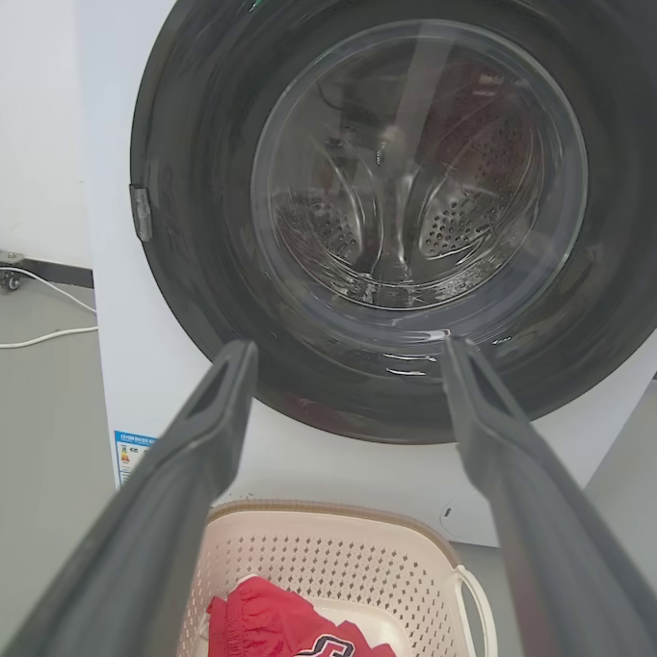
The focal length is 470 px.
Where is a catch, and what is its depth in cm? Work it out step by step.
Pixel: (140, 212)
Opposite edges: (138, 188), (145, 241)
Span in pixels = √((145 - 138)² + (241 - 188)²) = 53 px
True span ≈ 4.5 cm
Distance from the camera = focal length × true span / span in pixels = 470 × 4.5 / 53 = 39.9 cm
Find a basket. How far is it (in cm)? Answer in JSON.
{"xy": [324, 559], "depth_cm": 56.1}
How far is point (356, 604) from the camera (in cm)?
57.8
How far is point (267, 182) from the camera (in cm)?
44.5
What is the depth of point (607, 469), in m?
0.895
